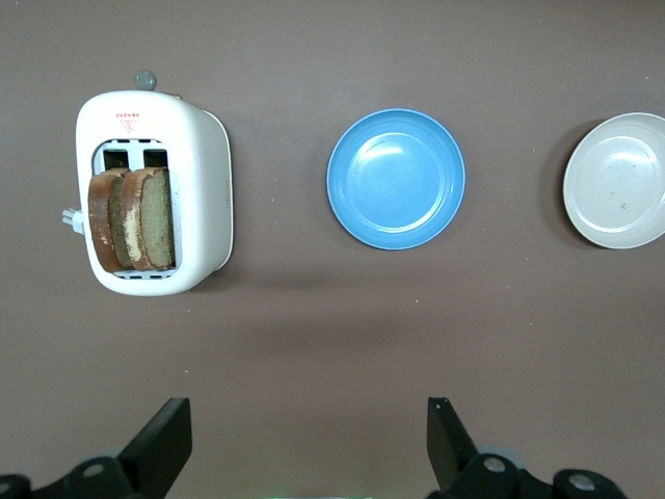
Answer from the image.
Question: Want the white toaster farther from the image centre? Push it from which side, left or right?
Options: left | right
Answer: right

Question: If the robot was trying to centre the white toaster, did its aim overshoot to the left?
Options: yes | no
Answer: no

